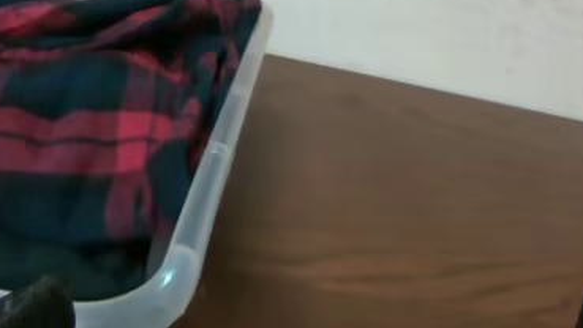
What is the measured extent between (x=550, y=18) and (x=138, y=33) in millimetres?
504

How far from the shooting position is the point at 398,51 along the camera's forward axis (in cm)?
61.1

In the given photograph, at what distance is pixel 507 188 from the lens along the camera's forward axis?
47.7 cm

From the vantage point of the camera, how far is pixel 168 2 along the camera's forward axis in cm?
29.3

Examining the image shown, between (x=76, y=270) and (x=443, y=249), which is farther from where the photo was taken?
(x=443, y=249)

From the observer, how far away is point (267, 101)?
522mm

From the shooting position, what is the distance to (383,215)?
0.407 meters

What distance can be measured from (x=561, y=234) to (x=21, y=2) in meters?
0.437

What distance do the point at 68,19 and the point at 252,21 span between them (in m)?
0.100

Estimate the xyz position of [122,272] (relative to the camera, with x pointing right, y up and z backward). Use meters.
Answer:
(-0.067, -0.043, -0.214)

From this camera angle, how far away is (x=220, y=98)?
0.800 feet

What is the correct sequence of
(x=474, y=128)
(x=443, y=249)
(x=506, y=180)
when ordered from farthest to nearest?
(x=474, y=128)
(x=506, y=180)
(x=443, y=249)

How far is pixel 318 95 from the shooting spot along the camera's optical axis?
55.4 centimetres

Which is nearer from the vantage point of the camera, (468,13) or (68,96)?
(68,96)

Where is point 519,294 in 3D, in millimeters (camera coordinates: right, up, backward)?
(164, -93, -363)

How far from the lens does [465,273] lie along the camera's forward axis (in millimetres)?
370

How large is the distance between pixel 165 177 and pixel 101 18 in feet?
0.410

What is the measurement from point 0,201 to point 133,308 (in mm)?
96

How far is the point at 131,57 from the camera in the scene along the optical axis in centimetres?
25.8

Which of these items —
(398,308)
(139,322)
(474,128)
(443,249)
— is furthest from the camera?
(474,128)

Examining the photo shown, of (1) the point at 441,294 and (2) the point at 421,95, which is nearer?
(1) the point at 441,294

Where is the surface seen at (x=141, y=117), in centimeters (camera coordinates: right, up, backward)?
(-6.3, 2.0, -21.9)

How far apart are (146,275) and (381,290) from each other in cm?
17.9
